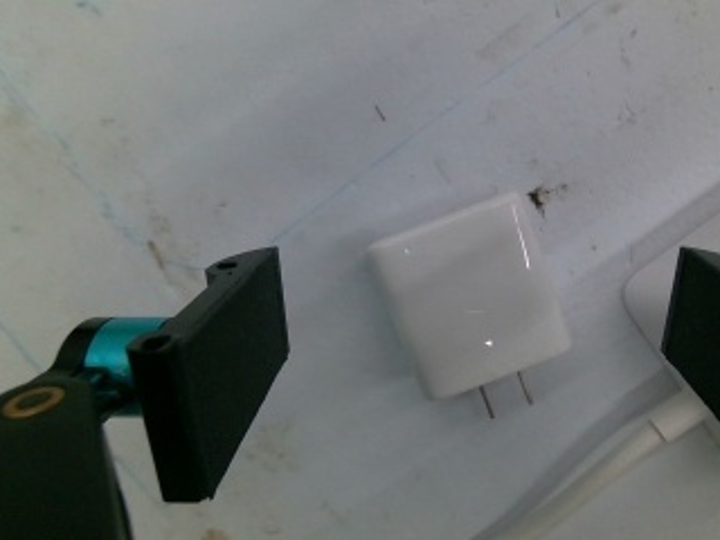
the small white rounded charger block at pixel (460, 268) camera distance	136 mm
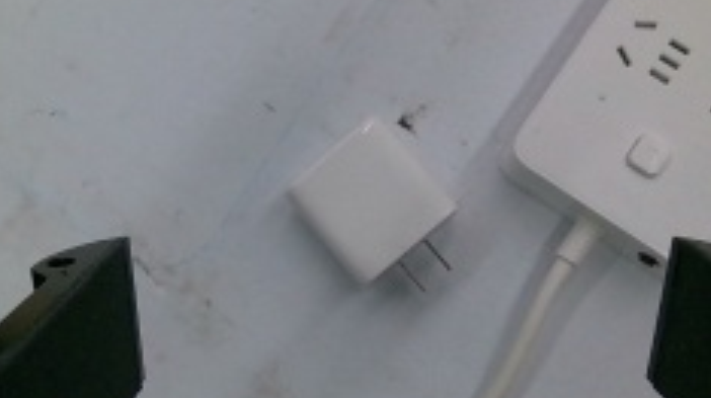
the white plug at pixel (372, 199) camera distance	245 mm
